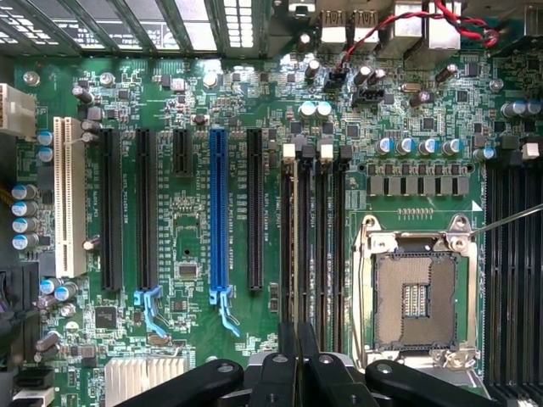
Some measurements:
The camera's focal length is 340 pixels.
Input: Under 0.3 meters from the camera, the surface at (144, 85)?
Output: Yes.
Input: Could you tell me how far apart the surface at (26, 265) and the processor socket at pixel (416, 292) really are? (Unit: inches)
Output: 8.9
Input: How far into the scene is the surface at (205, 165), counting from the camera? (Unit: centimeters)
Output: 19.6
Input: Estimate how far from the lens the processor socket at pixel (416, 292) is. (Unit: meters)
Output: 0.201
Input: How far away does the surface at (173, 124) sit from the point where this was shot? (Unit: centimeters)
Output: 19.4
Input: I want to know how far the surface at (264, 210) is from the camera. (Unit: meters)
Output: 0.197
